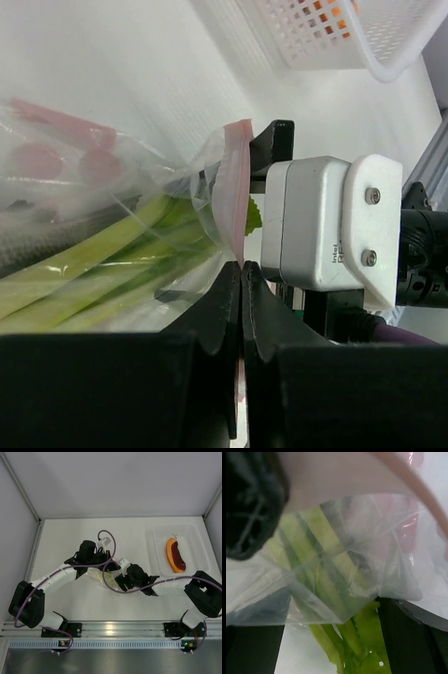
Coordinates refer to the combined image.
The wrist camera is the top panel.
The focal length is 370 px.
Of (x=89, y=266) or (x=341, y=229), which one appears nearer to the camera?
(x=341, y=229)

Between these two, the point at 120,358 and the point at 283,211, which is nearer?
the point at 120,358

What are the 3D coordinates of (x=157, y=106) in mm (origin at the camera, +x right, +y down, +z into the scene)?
(-51, -91, 283)

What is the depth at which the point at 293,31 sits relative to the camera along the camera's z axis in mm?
326

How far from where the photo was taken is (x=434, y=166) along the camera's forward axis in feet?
1.938

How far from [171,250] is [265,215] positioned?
16.2 cm

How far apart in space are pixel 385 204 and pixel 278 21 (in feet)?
0.915

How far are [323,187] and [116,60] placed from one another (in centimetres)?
21.6

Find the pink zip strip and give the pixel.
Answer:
(236, 187)

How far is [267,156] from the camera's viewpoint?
175 millimetres

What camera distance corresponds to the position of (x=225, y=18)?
324mm

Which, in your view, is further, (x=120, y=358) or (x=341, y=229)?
(x=341, y=229)

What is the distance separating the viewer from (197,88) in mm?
306

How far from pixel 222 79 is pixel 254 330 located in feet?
0.936

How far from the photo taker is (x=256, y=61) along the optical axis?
1.137 feet

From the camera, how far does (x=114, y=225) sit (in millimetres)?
257

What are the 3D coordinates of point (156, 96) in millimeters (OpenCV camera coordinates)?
(-52, -98, 283)

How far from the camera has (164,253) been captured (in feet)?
0.903
